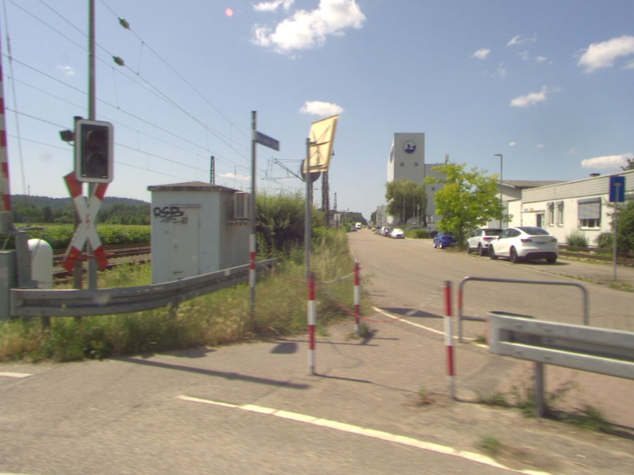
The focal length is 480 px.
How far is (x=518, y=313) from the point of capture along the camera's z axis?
8.33 metres

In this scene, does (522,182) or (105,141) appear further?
(522,182)

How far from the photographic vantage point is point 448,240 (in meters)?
37.2

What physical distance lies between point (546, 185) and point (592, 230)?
1486cm

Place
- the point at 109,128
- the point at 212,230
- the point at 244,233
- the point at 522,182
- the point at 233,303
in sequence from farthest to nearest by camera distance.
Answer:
1. the point at 522,182
2. the point at 244,233
3. the point at 212,230
4. the point at 233,303
5. the point at 109,128

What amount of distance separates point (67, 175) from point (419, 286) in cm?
859

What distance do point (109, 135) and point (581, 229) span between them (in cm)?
3234

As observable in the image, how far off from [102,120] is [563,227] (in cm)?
3453

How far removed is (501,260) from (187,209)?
58.9 ft

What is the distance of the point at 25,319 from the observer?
6588 millimetres

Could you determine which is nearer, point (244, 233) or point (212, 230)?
point (212, 230)

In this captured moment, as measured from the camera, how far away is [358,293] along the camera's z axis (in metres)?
9.60

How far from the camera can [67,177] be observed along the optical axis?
6223 mm

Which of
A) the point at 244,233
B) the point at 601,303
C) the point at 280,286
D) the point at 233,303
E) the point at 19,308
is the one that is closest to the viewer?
the point at 19,308

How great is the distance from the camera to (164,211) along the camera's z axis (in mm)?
11330

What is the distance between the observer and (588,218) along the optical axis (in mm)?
30187

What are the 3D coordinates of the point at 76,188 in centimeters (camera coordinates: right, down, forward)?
(-309, -61, 635)

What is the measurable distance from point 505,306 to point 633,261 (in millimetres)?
12236

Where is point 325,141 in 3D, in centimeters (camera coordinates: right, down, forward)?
(15, -166, 858)

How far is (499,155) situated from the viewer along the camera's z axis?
32.5 meters

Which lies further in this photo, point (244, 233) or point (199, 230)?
point (244, 233)

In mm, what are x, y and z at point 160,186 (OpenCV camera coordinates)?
(-3613, -1132, 11348)

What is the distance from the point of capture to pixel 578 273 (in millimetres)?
16470
